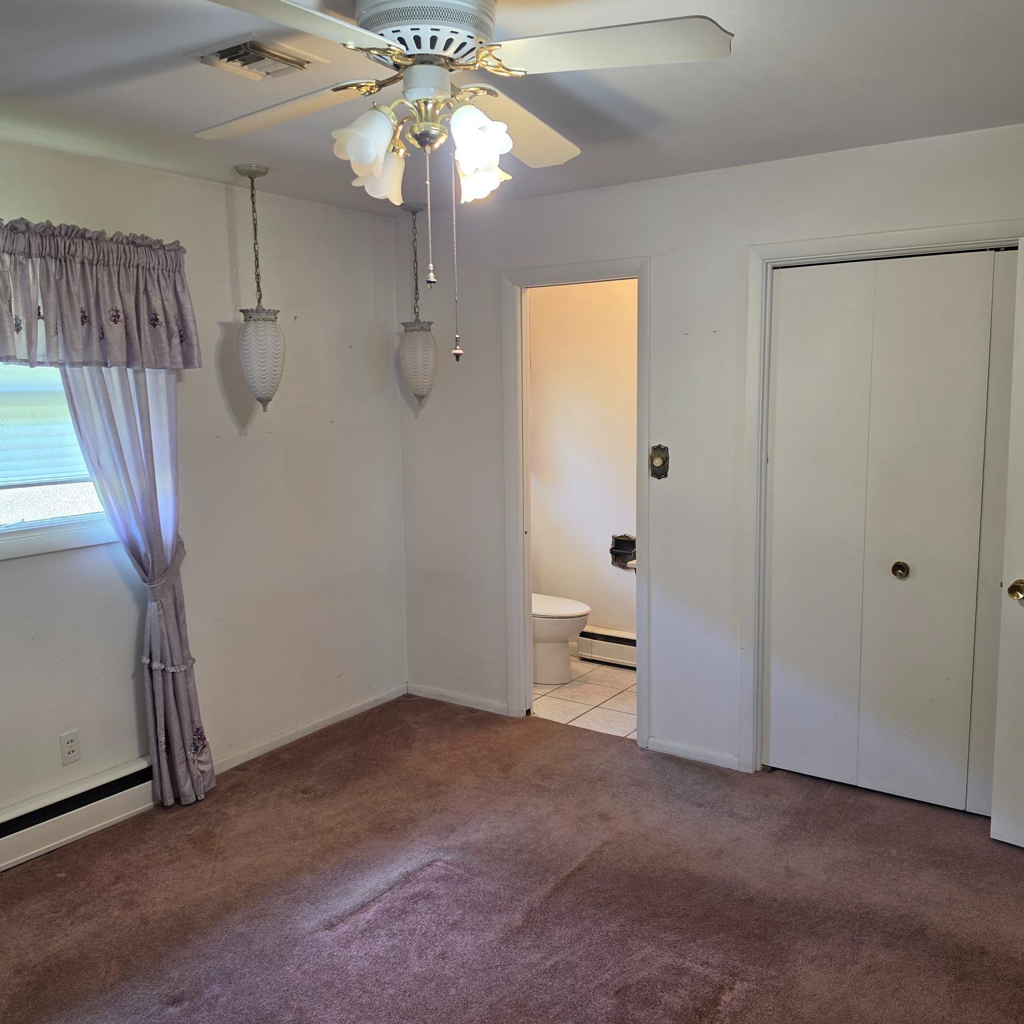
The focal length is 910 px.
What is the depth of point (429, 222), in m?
1.928
